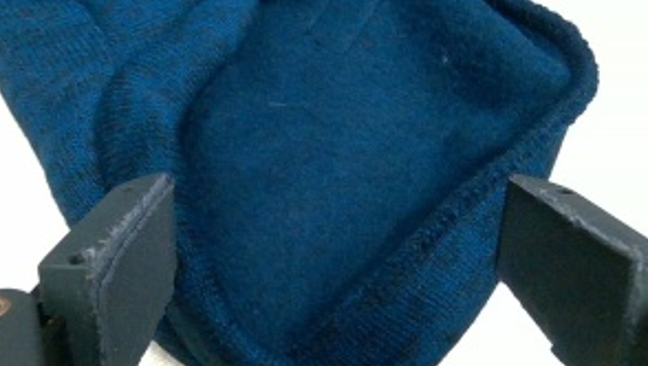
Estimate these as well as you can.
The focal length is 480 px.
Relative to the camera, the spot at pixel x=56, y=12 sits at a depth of 16.3 centimetres.
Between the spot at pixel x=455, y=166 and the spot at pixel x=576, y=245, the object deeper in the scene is the spot at pixel x=455, y=166.
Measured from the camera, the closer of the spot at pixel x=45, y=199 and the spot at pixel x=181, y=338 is the spot at pixel x=181, y=338.
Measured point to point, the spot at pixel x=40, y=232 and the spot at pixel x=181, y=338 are 6.1 centimetres apart.
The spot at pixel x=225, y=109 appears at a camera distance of 16.8 centimetres.
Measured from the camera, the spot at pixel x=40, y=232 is 13.7 centimetres away.
